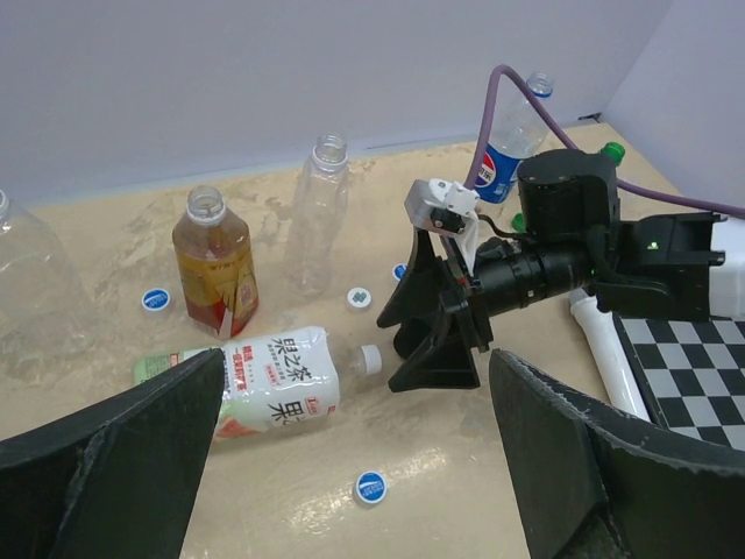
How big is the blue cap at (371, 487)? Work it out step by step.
Physical size ≈ 2.7 cm
Edges: (371, 472), (371, 503)
Size in pixels = 503 − 472 = 31 px
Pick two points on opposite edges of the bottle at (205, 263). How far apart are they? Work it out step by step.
Physical size ≈ 6.3 cm
Edges: (179, 267), (251, 257)
Size in pixels = √((251 − 179)² + (267 − 257)²) = 73 px
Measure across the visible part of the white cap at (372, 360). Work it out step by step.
Physical size ≈ 2.9 cm
Edges: (370, 345), (375, 374)
Size in pixels = √((375 − 370)² + (374 − 345)²) = 29 px
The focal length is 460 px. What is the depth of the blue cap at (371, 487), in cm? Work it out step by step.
Distance = focal length × physical size / size in pixels = 460 × 2.7 / 31 = 40.1 cm
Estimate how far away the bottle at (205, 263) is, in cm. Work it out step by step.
Distance = focal length × physical size / size in pixels = 460 × 6.3 / 73 = 39.7 cm
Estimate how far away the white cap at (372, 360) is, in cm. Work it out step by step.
Distance = focal length × physical size / size in pixels = 460 × 2.9 / 29 = 46.0 cm
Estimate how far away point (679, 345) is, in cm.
57.8
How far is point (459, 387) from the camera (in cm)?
40.0
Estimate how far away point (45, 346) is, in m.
0.454
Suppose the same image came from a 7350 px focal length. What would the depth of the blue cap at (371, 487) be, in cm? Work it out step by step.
Distance = focal length × physical size / size in pixels = 7350 × 2.7 / 31 = 640.2 cm
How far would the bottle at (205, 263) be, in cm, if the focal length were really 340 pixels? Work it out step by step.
Distance = focal length × physical size / size in pixels = 340 × 6.3 / 73 = 29.3 cm
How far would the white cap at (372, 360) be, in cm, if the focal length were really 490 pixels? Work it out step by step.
Distance = focal length × physical size / size in pixels = 490 × 2.9 / 29 = 49.0 cm
